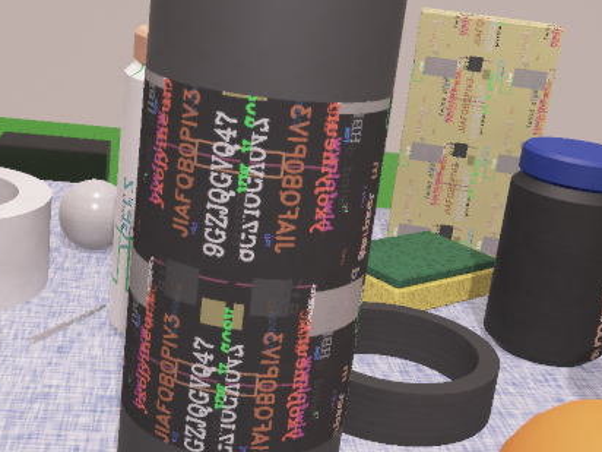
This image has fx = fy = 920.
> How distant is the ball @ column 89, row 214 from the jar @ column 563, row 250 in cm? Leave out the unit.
25.9
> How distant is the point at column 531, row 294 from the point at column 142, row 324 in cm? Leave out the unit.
24.1
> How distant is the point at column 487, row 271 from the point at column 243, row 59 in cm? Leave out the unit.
33.7
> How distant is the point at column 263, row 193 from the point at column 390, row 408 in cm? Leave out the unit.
15.1
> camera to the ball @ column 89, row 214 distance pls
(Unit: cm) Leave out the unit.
52.5
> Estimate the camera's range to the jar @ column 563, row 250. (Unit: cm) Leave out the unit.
44.8
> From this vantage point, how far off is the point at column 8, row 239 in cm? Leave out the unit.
44.4
